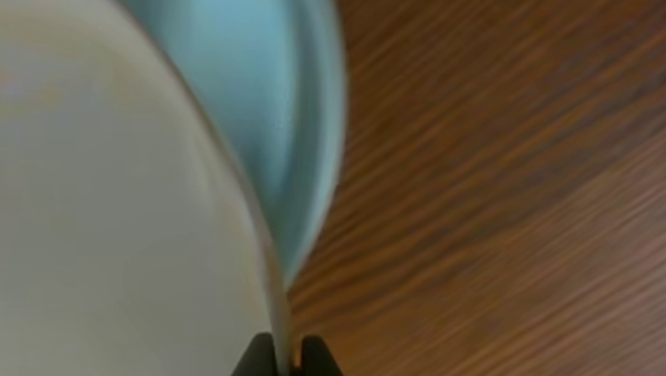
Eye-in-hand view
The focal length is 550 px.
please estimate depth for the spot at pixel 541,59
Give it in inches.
5.9
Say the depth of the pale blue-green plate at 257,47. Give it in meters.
0.164
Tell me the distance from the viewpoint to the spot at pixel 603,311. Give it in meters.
0.153
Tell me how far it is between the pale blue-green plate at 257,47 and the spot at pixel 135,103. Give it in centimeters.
6.1
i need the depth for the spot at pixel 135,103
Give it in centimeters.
11.3
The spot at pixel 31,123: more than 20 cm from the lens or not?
No.
